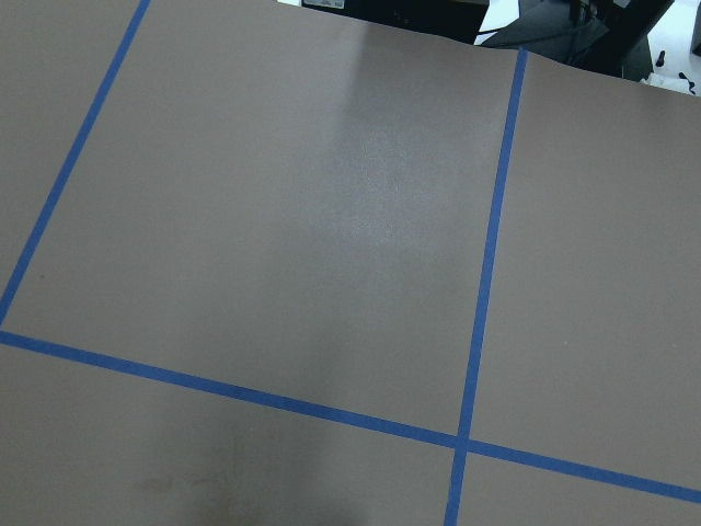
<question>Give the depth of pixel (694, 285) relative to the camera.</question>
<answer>466 millimeters</answer>
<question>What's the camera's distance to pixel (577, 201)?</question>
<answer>484 millimeters</answer>
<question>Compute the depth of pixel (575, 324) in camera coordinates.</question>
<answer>448 millimeters</answer>
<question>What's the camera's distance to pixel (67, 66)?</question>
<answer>493 millimeters</answer>
